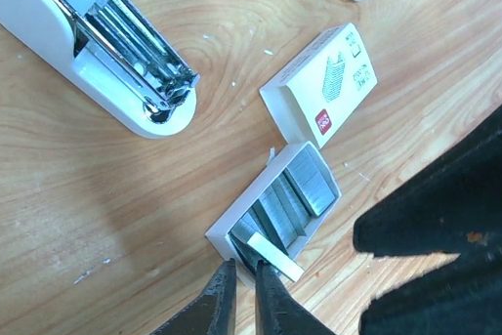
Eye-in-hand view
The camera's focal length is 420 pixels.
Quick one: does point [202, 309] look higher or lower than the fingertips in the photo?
Lower
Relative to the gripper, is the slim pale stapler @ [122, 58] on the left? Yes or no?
Yes
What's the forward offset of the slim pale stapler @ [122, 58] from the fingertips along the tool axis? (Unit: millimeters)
29
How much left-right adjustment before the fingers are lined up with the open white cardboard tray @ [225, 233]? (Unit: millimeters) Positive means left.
+7
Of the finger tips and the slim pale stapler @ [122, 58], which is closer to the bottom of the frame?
The finger tips
